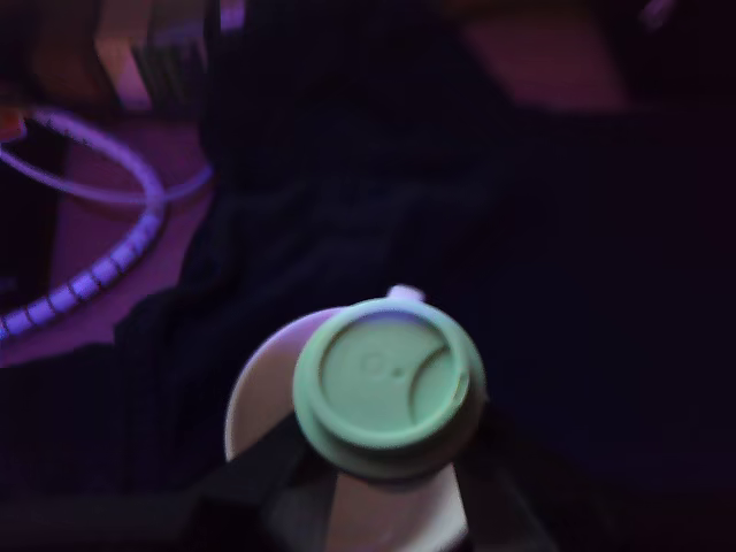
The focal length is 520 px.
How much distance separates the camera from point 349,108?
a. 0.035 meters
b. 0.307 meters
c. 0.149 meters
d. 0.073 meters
b
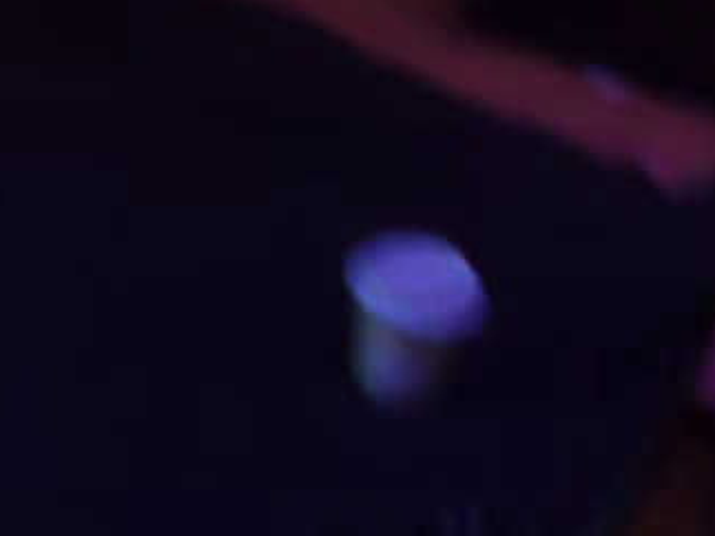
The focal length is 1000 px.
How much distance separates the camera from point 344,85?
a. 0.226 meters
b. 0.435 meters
b
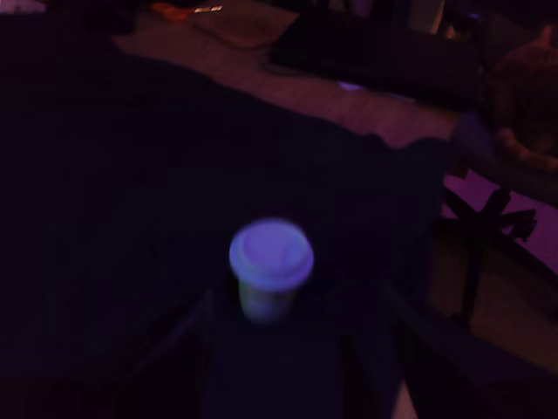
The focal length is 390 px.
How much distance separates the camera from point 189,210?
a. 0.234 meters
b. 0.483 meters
a
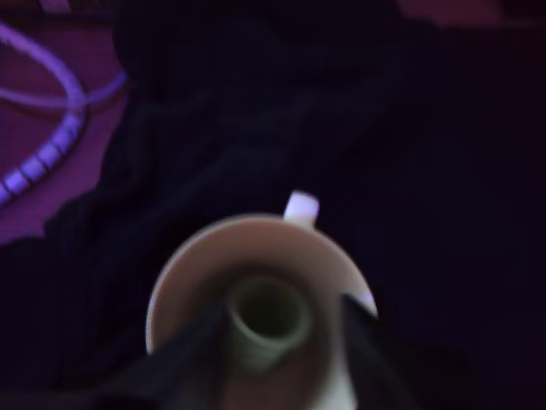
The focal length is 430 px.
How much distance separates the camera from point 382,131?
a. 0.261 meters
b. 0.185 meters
a
